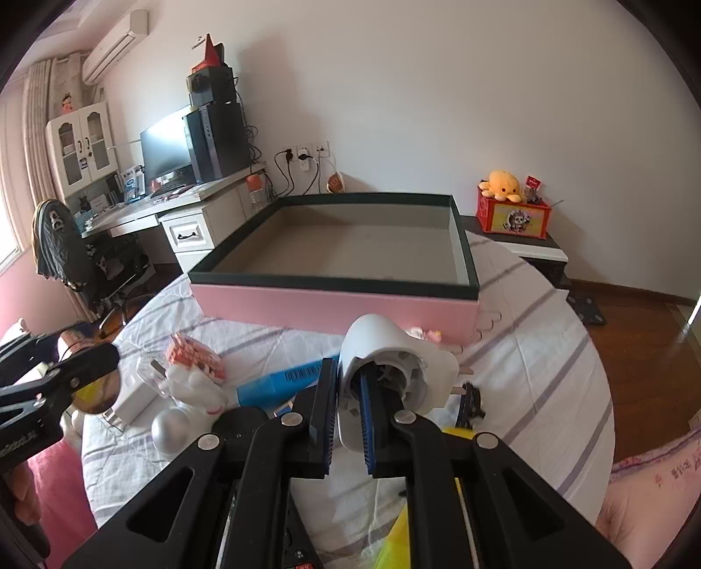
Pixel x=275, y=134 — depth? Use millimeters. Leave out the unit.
1196
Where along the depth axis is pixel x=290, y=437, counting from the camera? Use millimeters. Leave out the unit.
70
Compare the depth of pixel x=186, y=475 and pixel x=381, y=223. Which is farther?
pixel x=381, y=223
